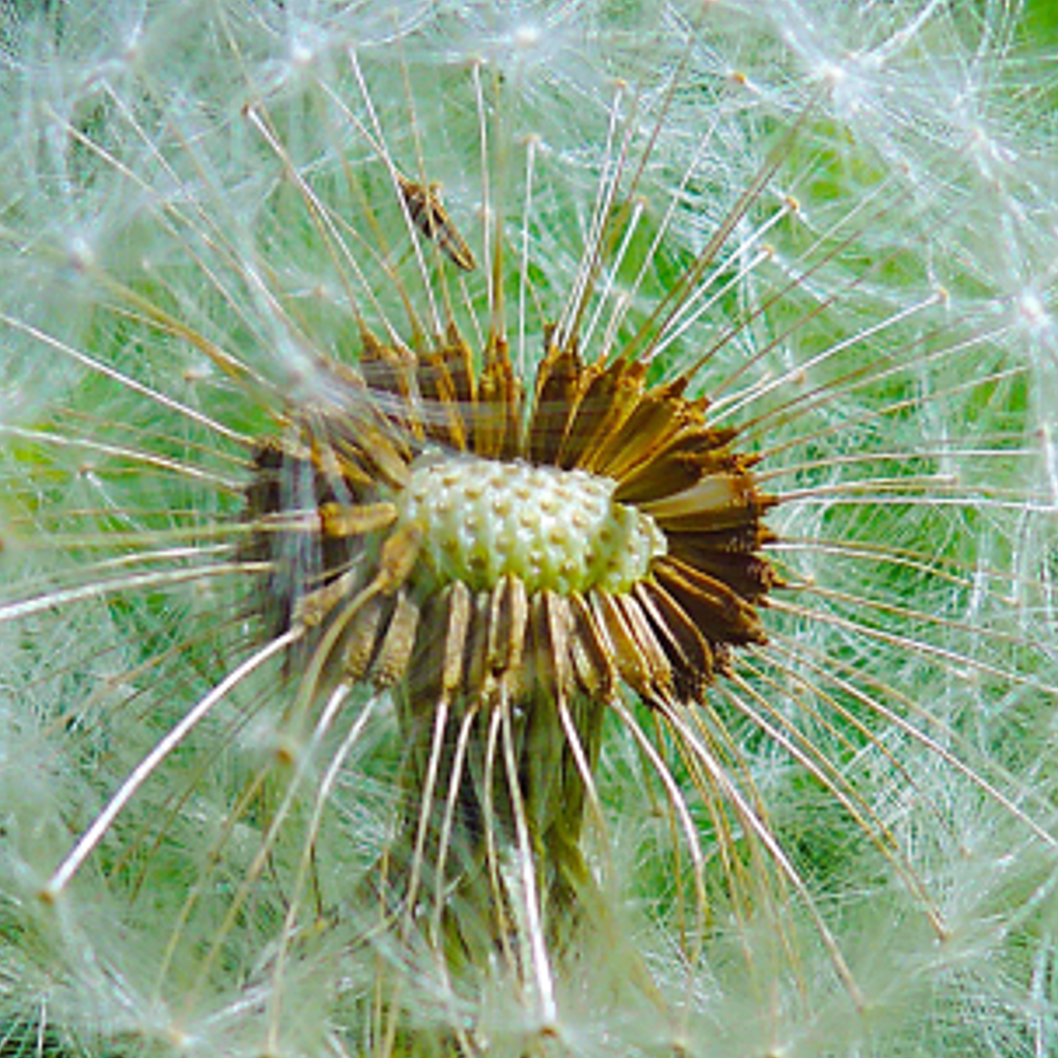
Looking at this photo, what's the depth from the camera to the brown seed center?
121 millimeters

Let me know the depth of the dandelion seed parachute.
121 millimeters

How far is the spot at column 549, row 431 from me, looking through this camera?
128 millimeters

